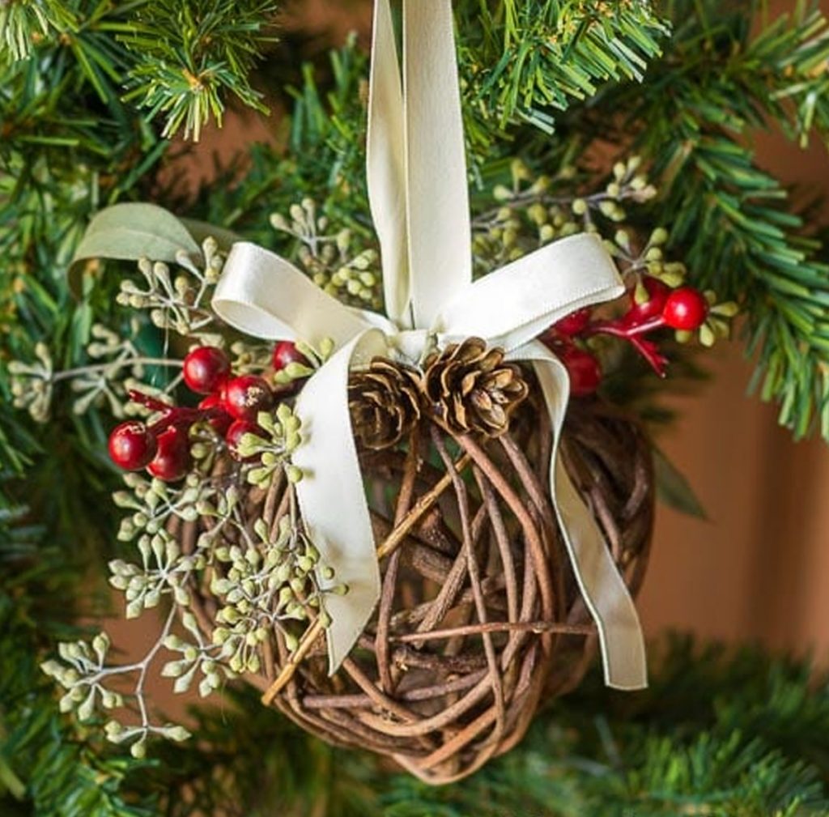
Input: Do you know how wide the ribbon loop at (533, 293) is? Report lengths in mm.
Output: 17
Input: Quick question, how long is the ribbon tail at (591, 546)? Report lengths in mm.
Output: 86
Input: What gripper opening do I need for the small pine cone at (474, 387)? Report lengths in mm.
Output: 22
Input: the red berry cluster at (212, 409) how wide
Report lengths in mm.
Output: 26
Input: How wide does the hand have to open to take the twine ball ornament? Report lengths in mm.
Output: 95
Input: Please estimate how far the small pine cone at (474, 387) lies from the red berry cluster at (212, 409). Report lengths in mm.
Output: 65
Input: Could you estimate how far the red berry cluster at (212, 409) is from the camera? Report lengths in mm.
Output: 495
